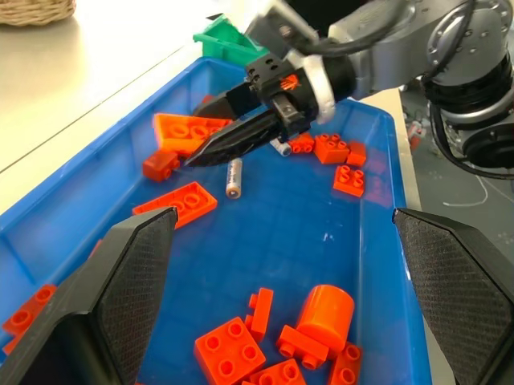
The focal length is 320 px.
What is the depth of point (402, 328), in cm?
16.9
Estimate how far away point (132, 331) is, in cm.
6.8
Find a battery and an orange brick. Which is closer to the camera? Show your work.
Battery: pixel (234, 172), depth: about 28.1 cm
Orange brick: pixel (227, 353), depth: about 17.4 cm
Depths: 17.4 < 28.1
Closer: orange brick
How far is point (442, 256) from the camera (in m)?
0.08
